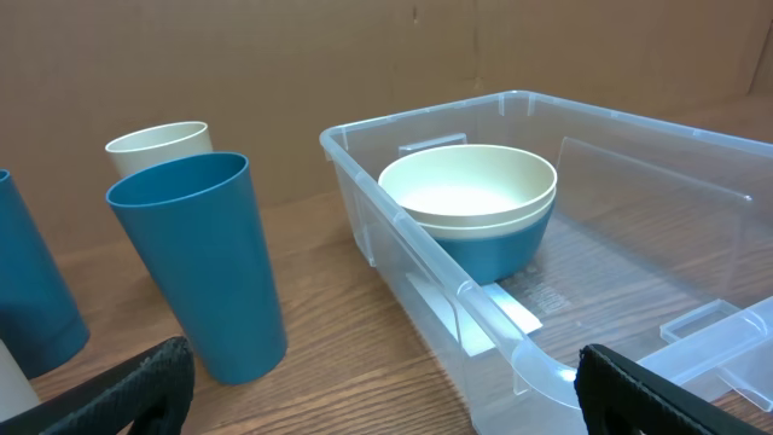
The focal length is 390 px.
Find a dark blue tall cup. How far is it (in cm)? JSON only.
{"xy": [184, 206], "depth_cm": 23.0}
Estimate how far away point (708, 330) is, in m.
0.153
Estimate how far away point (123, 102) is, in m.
0.482
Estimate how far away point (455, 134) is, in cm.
49.4
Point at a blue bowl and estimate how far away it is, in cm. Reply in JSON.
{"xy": [492, 257], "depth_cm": 34.0}
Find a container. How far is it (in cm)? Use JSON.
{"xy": [643, 282], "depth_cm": 36.0}
